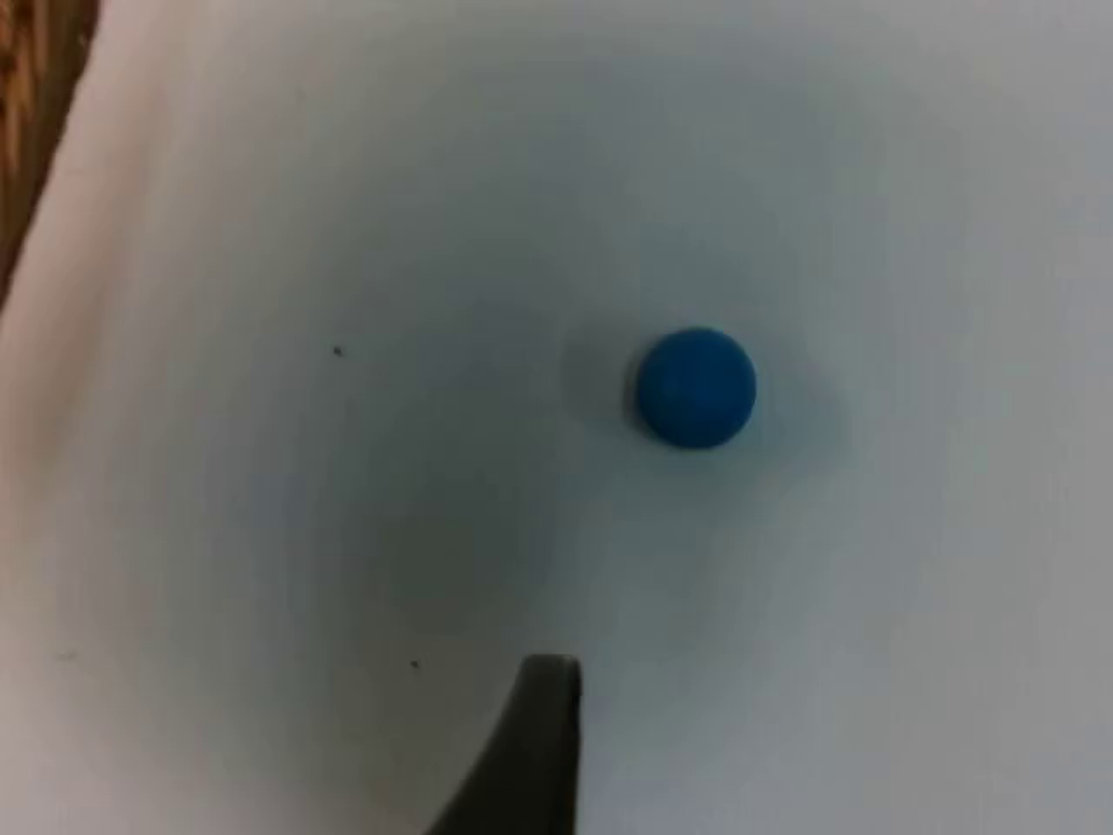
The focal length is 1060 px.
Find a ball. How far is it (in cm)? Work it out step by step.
Location: (696, 385)
Edges: (693, 327), (693, 449)
Apparent span = 449 - 327 = 122 px
True span: about 4.4 cm
Depth = focal length * true span / apparent span = 1060 * 4.4 / 122 = 38.2 cm
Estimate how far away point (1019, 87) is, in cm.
43.1
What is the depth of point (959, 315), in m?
0.412
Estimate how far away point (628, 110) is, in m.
0.427
